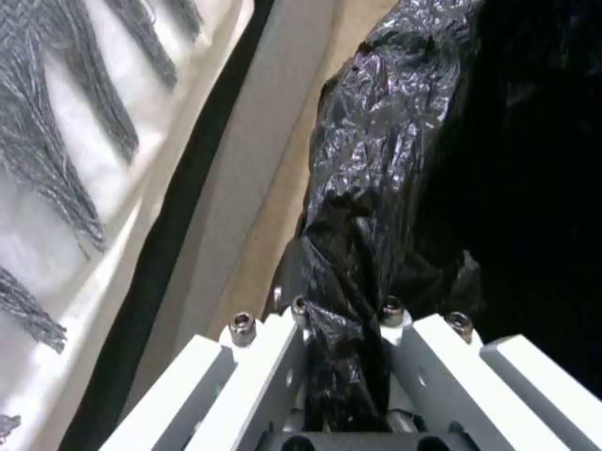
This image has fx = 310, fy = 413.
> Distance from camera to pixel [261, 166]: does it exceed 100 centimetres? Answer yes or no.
No
